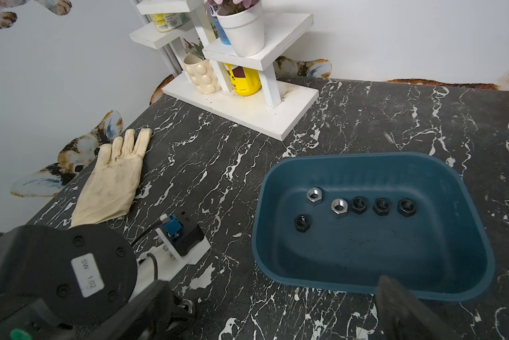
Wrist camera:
If you kept only the pixel columns with index above width / 2, would the silver nut @ (340,204) still be visible?
yes
If the camera swivels sideways, in which direction, right or left, is the small dark hex nut @ (381,204) lost before it is ever centred?
left
If the camera were rotated 180 degrees about its viewing axis, would the silver nut @ (340,204) appear to the right of the gripper?
no
